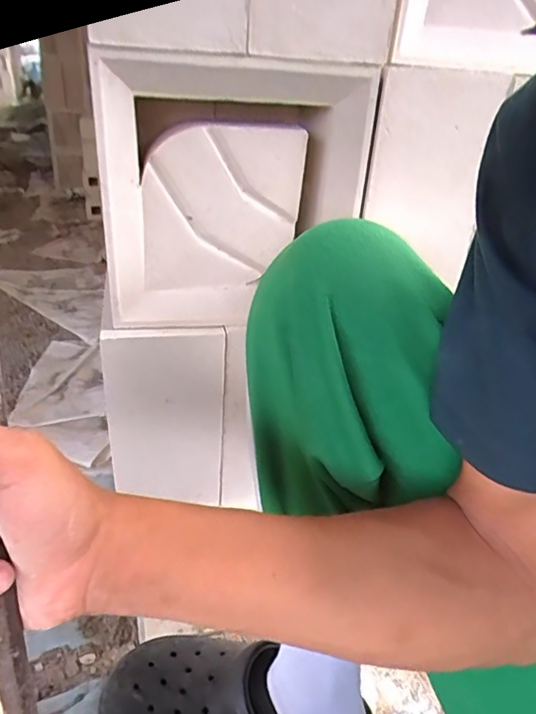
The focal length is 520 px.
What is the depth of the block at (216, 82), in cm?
42.8
